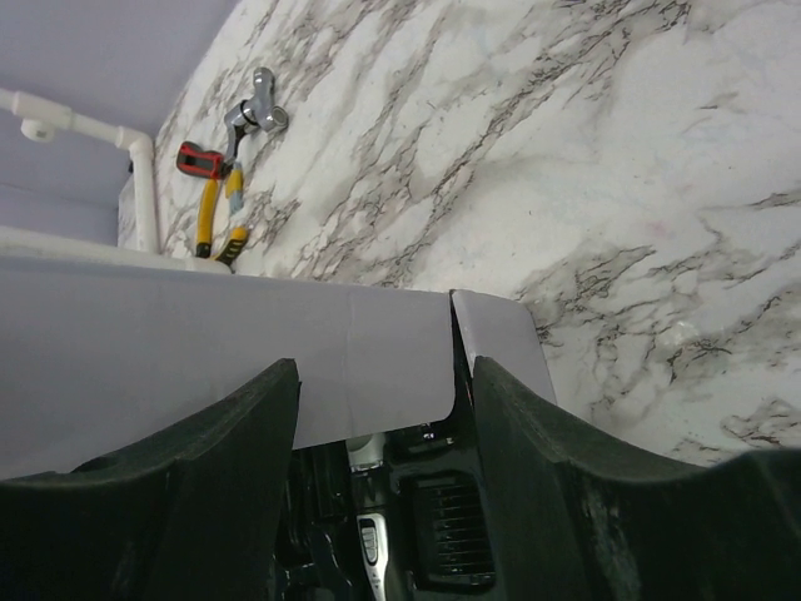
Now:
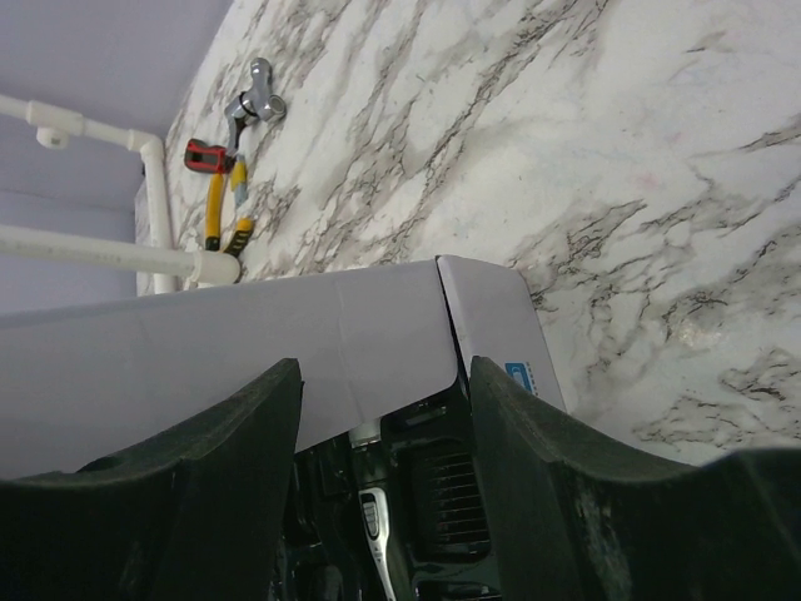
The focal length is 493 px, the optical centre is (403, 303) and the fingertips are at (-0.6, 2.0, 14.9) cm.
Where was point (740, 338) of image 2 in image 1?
[742, 387]
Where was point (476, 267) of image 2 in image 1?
[485, 299]
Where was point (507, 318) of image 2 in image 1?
[513, 349]
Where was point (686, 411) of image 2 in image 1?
[688, 453]
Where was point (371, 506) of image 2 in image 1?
[370, 532]
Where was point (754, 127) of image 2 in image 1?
[762, 186]
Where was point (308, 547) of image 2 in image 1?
[300, 568]
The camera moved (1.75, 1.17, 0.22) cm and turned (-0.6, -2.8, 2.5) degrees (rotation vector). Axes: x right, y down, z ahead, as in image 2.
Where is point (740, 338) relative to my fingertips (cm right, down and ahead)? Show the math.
In image 1: (742, 387)
Lens distortion: small
With the camera's turn undone = (742, 387) rotated by (0.6, 2.8, -2.5) degrees = (782, 369)
Disparity in x = 782 - 740 = 42 px
Pixels from centre = 782 - 403 = 379 px
Depth = (focal length * move right - pixels from centre * move ahead) / disparity = (493 * 1.75 - 379 * 0.22) / 42 = (862.75 - 83.38) / 42 = 779.37 / 42 = 18.6 cm
Right of the camera: about 12.9 cm
Down from the camera: about 1.4 cm
From the fingertips = (right, down, depth) - fingertips = (12.9, 1.4, 18.6) - (-0.6, 2.0, 14.9) = (13.5, -0.6, 3.7) cm
Would closing now pinch that exact spot? no
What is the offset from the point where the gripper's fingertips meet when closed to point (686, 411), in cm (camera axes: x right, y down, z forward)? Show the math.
In image 1: (688, 453)
Lens distortion: small
With the camera's turn undone = (688, 453) rotated by (0.6, 2.8, -2.5) degrees = (727, 438)
Disparity in x = 727 - 686 = 41 px
Pixels from centre = 727 - 403 = 324 px
Depth = (focal length * move right - pixels from centre * move ahead) / disparity = (493 * 1.75 - 324 * 0.22) / 41 = (862.75 - 71.28) / 41 = 791.47 / 41 = 19.3 cm
Right of the camera = (x - centre x) * depth / focal length = (686 - 403) * 19.3 / 493 = 11.1 cm
Down from the camera = (y - centre y) * depth / focal length = (411 - 303) * 19.3 / 493 = 4.2 cm
From the fingertips = (right, down, depth) - fingertips = (11.1, 4.2, 19.3) - (-0.6, 2.0, 14.9) = (11.7, 2.2, 4.4) cm
Would closing now pinch that exact spot? no
